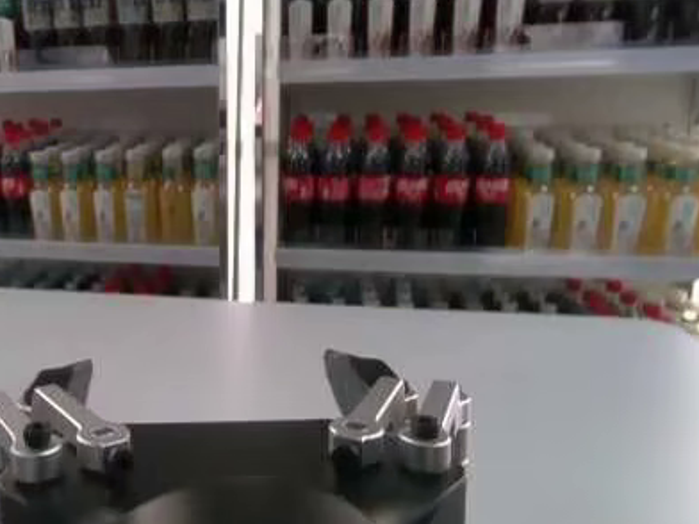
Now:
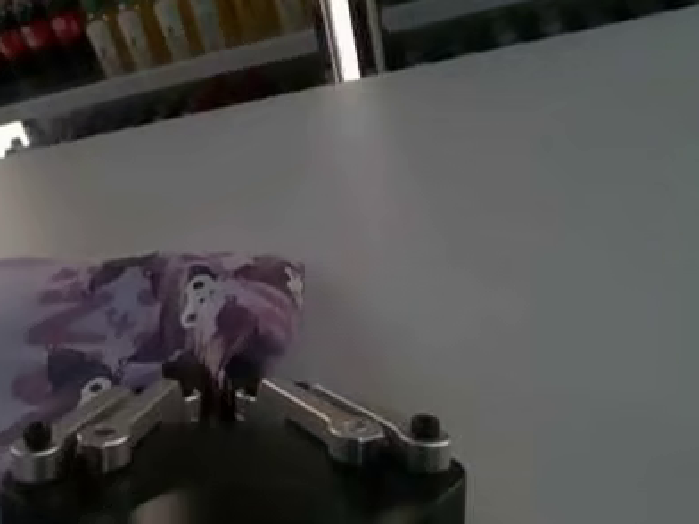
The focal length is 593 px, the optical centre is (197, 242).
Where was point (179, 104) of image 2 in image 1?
[92, 277]
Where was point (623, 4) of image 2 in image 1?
[456, 293]
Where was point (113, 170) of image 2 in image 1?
[23, 321]
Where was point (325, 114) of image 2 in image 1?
[202, 321]
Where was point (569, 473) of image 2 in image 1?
out of view
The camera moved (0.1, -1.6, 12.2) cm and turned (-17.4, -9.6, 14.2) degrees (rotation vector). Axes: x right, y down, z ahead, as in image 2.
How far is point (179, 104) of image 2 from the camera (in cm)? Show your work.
In image 1: (92, 277)
Lens distortion: small
Without the rotation = (92, 277) rotated by (17.4, 9.6, -14.2) degrees = (180, 109)
Disparity in y = 109 − 104 = 5 px, too small to triangulate
Depth by eye ≈ 136.7 cm
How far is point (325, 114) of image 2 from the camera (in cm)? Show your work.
In image 1: (202, 321)
Lens distortion: small
Without the rotation = (202, 321) rotated by (17.4, 9.6, -14.2) degrees = (300, 124)
Disparity in x = 300 − 325 = -25 px
Pixels from centre = 300 − 197 = 103 px
Depth = (focal length × move right − pixels from centre × move ahead) ÷ disparity = (593 × 0.1 − 103 × 12.2) ÷ (-25) = (59.3 − 1256.6) ÷ (-25) = -1197.3 ÷ (-25) = 47.9 cm
